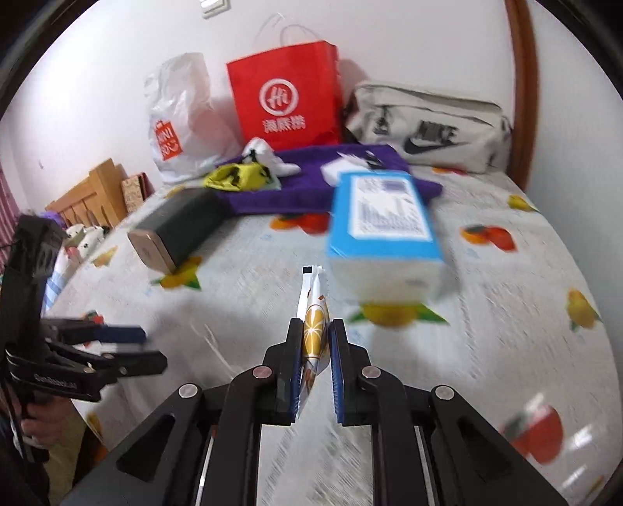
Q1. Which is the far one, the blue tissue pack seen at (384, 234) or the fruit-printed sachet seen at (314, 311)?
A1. the blue tissue pack

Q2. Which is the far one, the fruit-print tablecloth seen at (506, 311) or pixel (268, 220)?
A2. pixel (268, 220)

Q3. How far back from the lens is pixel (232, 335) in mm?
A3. 194 millimeters

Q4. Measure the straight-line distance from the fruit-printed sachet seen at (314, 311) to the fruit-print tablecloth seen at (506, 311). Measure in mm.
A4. 189 millimeters

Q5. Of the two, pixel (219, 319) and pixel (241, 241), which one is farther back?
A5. pixel (241, 241)

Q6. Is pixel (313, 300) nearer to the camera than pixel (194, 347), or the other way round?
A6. pixel (313, 300)

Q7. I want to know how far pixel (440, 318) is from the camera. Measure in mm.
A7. 182 millimeters

